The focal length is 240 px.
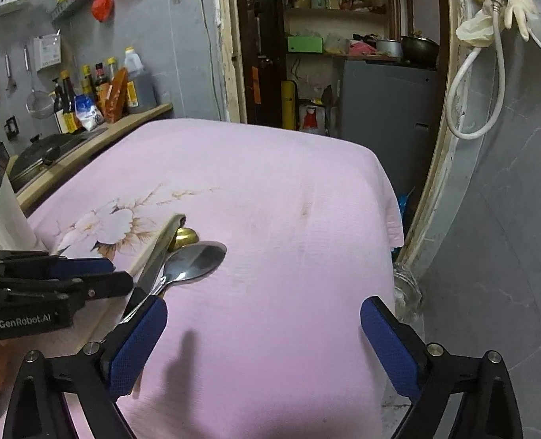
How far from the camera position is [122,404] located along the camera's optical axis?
0.091m

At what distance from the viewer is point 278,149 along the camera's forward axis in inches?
12.88

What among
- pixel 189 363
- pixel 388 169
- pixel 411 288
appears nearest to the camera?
pixel 189 363

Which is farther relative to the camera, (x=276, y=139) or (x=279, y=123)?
(x=279, y=123)

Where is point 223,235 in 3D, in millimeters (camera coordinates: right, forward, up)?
(-39, 204, -13)

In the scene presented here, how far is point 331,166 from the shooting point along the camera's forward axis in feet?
0.953

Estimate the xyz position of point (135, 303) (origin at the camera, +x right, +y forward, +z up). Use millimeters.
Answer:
(-99, 151, -61)

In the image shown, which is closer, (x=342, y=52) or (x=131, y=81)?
(x=131, y=81)

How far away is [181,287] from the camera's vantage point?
16.1 cm

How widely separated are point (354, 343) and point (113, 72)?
107.3cm

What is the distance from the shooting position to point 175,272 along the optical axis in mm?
169

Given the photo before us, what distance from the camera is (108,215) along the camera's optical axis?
232 mm

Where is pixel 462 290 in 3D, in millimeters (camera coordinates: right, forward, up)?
(636, 593, -226)

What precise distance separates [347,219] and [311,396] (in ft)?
0.494

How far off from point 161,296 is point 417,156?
122.0 cm

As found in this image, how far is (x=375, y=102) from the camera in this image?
0.909 m

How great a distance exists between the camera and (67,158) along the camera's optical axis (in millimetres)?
449

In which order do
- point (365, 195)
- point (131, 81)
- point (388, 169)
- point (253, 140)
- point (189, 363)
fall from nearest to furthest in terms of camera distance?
point (189, 363) → point (365, 195) → point (253, 140) → point (131, 81) → point (388, 169)

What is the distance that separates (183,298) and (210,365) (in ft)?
0.176

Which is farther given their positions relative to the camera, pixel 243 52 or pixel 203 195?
pixel 243 52

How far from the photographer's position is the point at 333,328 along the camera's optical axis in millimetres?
133

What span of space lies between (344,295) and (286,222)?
0.085m

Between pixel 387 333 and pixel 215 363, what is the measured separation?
94mm
